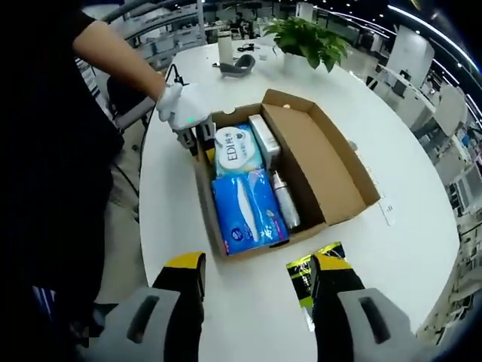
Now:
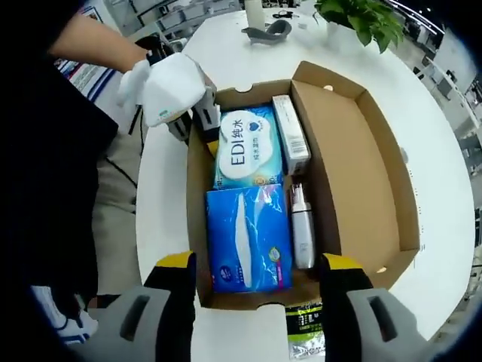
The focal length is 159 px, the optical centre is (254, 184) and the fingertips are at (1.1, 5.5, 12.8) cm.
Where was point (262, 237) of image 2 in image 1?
[259, 203]
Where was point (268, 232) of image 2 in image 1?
[262, 200]
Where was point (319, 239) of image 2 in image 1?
[298, 203]
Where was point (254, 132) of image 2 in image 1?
[240, 139]
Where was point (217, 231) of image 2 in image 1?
[224, 205]
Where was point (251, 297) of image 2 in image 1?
[261, 247]
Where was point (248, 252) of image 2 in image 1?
[251, 214]
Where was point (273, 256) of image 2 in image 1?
[270, 214]
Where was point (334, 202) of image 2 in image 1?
[306, 176]
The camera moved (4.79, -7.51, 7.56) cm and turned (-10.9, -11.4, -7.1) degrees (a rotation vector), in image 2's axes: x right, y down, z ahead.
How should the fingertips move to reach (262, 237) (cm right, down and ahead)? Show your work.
In image 1: (259, 203)
Lens distortion: small
With the camera's turn undone = (259, 203) rotated by (10.9, 11.4, 7.1) degrees = (291, 175)
Parallax in y = 175 − 237 = -62 px
Pixels from centre = 175 − 184 = -9 px
Depth = (focal length × move down − pixels from centre × move ahead) ÷ parallax = (159 × (-7.51) − (-9) × 7.56) ÷ (-62) = (-1194.09 − (-68.04)) ÷ (-62) = -1126.05 ÷ (-62) = 18.2 cm
Right of the camera ≈ 1.0 cm
Down from the camera ≈ 6.3 cm
Offset = (right, down, depth) − fingertips = (1.0, 6.3, 18.2) − (1.1, 5.5, 12.8) = (-0.1, 0.8, 5.4) cm
Would the fingertips close on that exact spot? no
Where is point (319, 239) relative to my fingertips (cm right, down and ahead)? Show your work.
In image 1: (298, 203)
Lens distortion: too large to triangulate
Depth by eye ≈ 18.5 cm
Right of the camera ≈ 8.5 cm
Down from the camera ≈ 7.1 cm
Offset = (right, down, depth) − fingertips = (8.5, 7.1, 18.5) − (1.1, 5.5, 12.8) = (7.4, 1.6, 5.7) cm
Would the fingertips close on that exact spot? no
